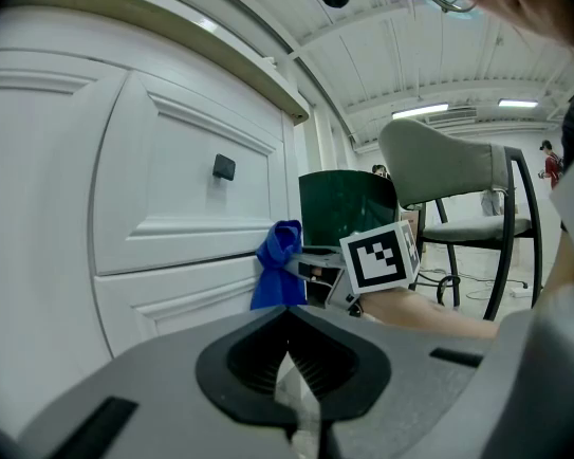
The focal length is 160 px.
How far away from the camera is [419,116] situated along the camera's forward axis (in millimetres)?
2420

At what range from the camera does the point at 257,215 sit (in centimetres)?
26.4

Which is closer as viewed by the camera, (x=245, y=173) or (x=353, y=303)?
(x=353, y=303)

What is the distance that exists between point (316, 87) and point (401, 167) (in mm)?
2775

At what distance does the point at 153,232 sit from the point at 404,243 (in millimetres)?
253

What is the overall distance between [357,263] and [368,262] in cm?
1.2

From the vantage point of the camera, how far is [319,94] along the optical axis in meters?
2.243

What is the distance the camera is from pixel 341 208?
2.131 feet

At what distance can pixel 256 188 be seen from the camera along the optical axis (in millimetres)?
266

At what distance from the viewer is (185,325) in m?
0.148

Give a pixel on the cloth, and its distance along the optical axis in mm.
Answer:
(278, 270), 249 mm

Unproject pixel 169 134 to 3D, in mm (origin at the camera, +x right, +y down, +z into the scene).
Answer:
(-139, -112, 147)

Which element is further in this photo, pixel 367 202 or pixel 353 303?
pixel 367 202

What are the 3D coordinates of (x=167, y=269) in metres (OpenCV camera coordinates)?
(-0.125, 0.042, 0.142)

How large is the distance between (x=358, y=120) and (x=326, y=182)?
369.4 centimetres

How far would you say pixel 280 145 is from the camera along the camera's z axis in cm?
32.3

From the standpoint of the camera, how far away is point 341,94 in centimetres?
243.5
